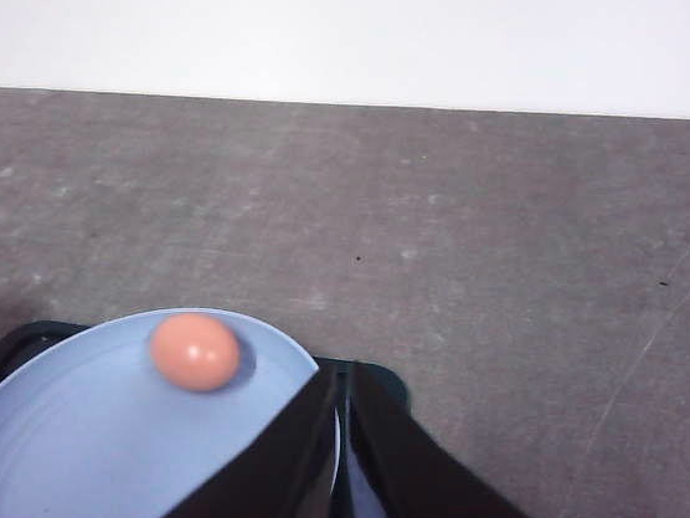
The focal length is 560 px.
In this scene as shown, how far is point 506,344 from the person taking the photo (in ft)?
1.239

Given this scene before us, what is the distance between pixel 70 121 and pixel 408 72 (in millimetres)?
404

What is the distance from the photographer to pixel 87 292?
42.3 cm

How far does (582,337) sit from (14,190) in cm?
51.8

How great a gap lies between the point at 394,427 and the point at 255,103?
65.0cm

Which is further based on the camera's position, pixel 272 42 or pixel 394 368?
pixel 272 42

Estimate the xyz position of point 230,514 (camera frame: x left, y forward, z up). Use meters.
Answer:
(0.014, 0.069, -0.031)

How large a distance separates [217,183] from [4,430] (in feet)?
0.982

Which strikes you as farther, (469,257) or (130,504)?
(469,257)

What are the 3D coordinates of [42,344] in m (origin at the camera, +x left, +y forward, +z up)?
(0.202, 0.377, -0.057)

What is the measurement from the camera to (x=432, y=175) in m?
0.551

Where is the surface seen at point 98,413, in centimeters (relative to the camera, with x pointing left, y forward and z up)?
(14.1, 32.5, -8.8)

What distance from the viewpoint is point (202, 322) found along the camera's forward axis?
32.6 cm

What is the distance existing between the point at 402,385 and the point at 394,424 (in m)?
0.257

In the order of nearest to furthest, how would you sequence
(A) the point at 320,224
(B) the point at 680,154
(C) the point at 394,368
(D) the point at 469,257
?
(C) the point at 394,368 < (D) the point at 469,257 < (A) the point at 320,224 < (B) the point at 680,154

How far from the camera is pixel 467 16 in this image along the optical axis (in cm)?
60.4

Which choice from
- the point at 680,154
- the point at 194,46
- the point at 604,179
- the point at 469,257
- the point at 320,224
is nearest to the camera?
the point at 469,257

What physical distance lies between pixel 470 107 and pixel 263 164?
264 mm

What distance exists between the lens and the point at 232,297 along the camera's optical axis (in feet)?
1.369

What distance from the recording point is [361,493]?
0.312 ft

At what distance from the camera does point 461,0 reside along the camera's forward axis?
595 mm

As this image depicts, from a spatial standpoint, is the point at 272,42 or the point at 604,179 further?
the point at 272,42

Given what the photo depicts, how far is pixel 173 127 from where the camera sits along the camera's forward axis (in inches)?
25.37
